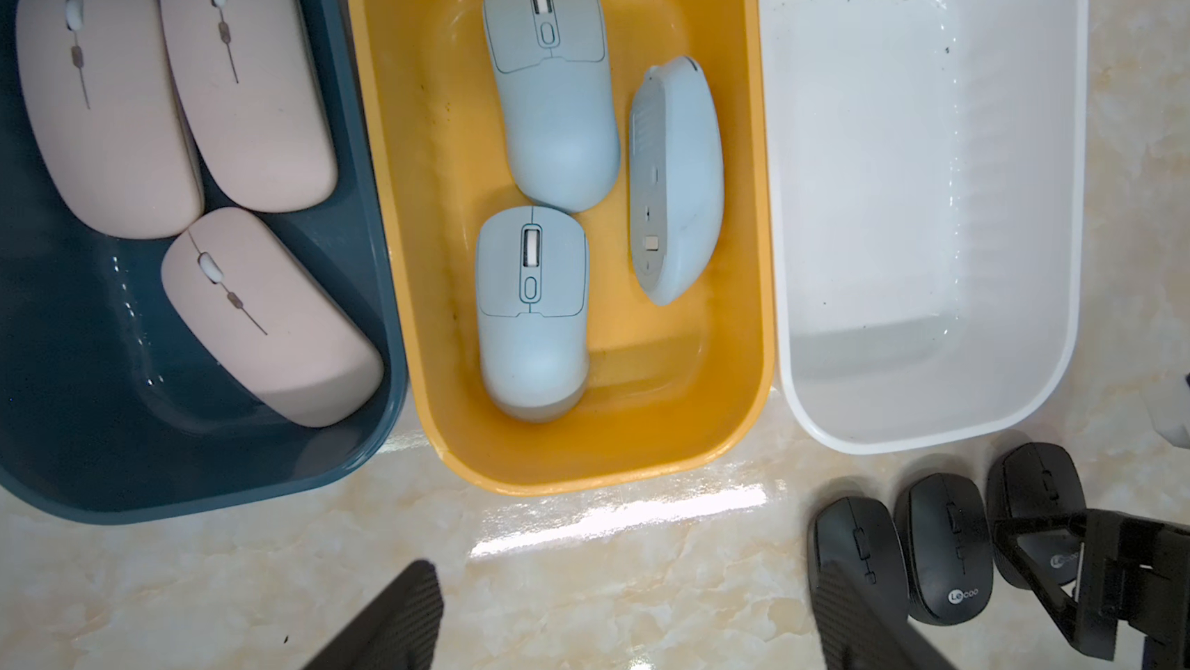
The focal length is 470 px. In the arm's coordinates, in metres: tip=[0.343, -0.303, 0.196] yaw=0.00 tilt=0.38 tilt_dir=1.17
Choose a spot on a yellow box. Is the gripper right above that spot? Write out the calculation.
Yellow box: pixel (598, 474)
Going straight down, the gripper lands at: (585, 389)
Gap right in the picture ~ 0.003 m
Gap up in the picture ~ -0.028 m
Picture right, in the arm's axes = (cos(yaw), sin(yaw)) = (cos(0.00), sin(0.00)) = (1.000, 0.000)
Picture up, in the arm's axes = (-sin(yaw), cos(yaw)) = (0.000, 1.000)
Move = gap right * picture right + gap up * picture up = 0.003 * (1.000, 0.000) + (-0.028) * (0.000, 1.000) = (0.003, -0.028) m
Goal = tip + move = (0.343, -0.303) + (0.003, -0.028) = (0.346, -0.331) m
Length of the move = sqrt(0.003**2 + (-0.028)**2) = 0.028 m
Lined up (within 0.02 m)? 0.028 >= 0.02, so no
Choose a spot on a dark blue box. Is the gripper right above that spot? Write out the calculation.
Dark blue box: pixel (186, 495)
Going straight down, the gripper lands at: (585, 389)
Gap right in the picture ~ -0.168 m
Gap up in the picture ~ -0.027 m
Picture right, in the arm's axes = (cos(yaw), sin(yaw)) = (cos(0.00), sin(0.00)) = (1.000, 0.000)
Picture up, in the arm's axes = (-sin(yaw), cos(yaw)) = (0.000, 1.000)
Move = gap right * picture right + gap up * picture up = -0.168 * (1.000, 0.000) + (-0.027) * (0.000, 1.000) = (-0.168, -0.027) m
Goal = tip + move = (0.343, -0.303) + (-0.168, -0.027) = (0.175, -0.330) m
Length of the move = sqrt((-0.168)**2 + (-0.027)**2) = 0.170 m
Lined up (within 0.02 m)? 0.170 >= 0.02, so no
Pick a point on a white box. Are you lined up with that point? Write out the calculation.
White box: pixel (916, 434)
Going straight down, the gripper lands at: (585, 389)
Gap right in the picture ~ 0.167 m
Gap up in the picture ~ -0.018 m
Picture right, in the arm's axes = (cos(yaw), sin(yaw)) = (cos(0.00), sin(0.00)) = (1.000, 0.000)
Picture up, in the arm's axes = (-sin(yaw), cos(yaw)) = (0.000, 1.000)
Move = gap right * picture right + gap up * picture up = 0.167 * (1.000, 0.000) + (-0.018) * (0.000, 1.000) = (0.167, -0.018) m
Goal = tip + move = (0.343, -0.303) + (0.167, -0.018) = (0.510, -0.321) m
Length of the move = sqrt(0.167**2 + (-0.018)**2) = 0.168 m
Lined up (within 0.02 m)? 0.168 >= 0.02, so no
